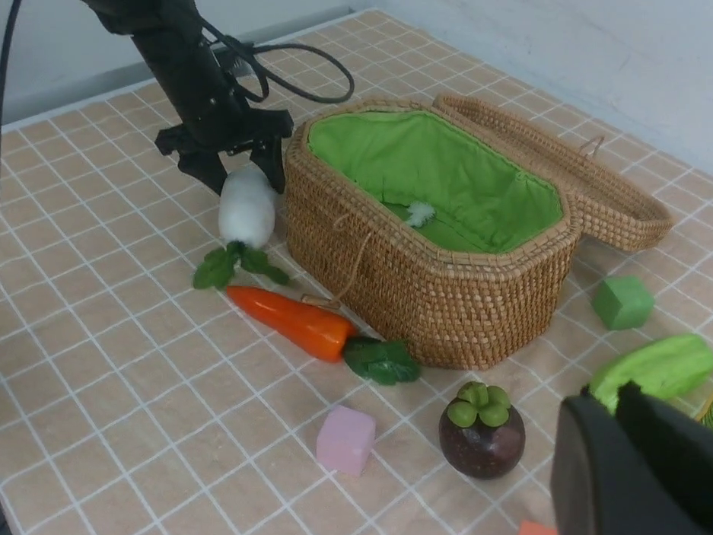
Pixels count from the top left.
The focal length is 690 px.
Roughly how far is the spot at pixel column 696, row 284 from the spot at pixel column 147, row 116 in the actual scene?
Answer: Just about 0.693 m.
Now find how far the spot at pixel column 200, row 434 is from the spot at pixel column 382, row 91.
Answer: They're about 0.608 m apart.
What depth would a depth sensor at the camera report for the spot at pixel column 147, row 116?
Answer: Depth: 0.922 m.
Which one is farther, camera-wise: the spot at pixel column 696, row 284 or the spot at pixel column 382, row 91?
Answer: It would be the spot at pixel column 382, row 91.
